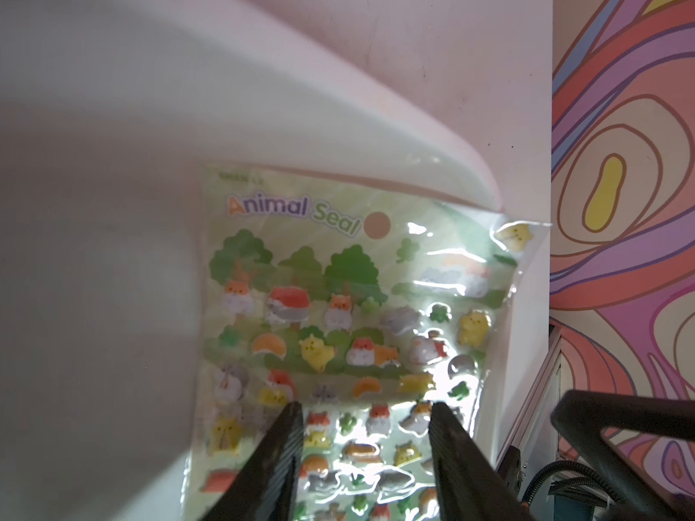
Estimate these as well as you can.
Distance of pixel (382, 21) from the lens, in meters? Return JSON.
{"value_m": 0.126}

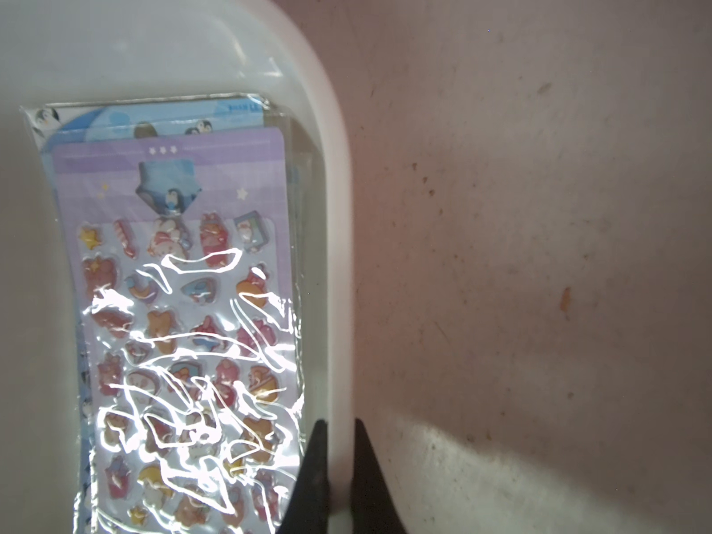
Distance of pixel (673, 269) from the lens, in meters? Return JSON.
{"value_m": 0.090}

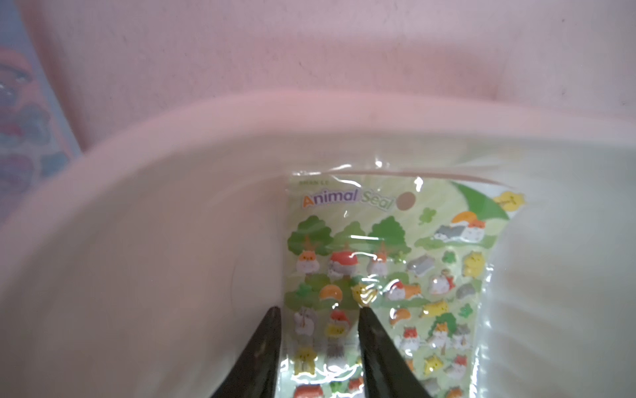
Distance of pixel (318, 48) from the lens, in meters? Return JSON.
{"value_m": 0.091}

